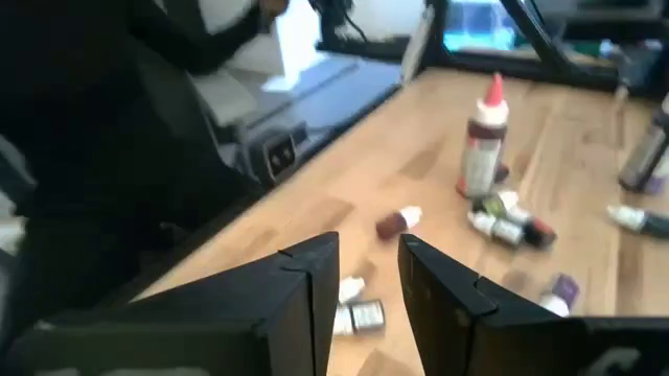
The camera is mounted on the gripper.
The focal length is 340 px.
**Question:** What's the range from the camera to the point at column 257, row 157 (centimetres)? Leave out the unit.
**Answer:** 35.0

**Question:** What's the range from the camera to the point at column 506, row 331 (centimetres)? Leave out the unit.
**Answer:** 5.0

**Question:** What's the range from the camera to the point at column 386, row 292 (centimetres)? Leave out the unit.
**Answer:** 26.0

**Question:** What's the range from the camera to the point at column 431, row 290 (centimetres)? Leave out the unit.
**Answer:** 7.8

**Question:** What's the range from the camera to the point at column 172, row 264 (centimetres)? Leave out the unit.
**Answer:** 29.6

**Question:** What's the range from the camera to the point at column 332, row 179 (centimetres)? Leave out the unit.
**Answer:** 38.3

